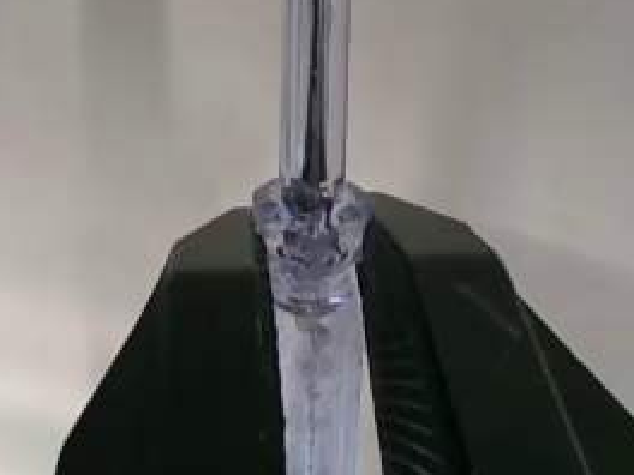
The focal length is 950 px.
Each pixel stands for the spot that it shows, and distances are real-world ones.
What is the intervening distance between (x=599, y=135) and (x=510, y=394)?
0.151ft

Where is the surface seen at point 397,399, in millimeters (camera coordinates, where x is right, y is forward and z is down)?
(7, 80, 13)

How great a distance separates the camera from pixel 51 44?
110 mm

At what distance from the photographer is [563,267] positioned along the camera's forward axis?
0.12 meters

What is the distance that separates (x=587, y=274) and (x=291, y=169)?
0.133 feet

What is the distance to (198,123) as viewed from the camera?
0.370 feet

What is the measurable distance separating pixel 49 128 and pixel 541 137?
6.0 cm

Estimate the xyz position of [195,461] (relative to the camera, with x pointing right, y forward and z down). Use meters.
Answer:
(-0.008, 0.065, 0.015)

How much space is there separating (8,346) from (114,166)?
3.8 cm

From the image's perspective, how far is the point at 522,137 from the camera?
10.7 centimetres

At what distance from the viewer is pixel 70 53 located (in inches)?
4.36

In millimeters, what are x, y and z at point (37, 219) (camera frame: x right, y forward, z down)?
(-38, 125, -2)

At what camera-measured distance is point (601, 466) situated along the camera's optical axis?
67 millimetres

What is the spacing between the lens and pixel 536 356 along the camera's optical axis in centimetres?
7.2

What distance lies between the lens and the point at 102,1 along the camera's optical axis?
0.11m

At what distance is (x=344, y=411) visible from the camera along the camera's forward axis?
0.11 m

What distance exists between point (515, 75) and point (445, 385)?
0.149 ft
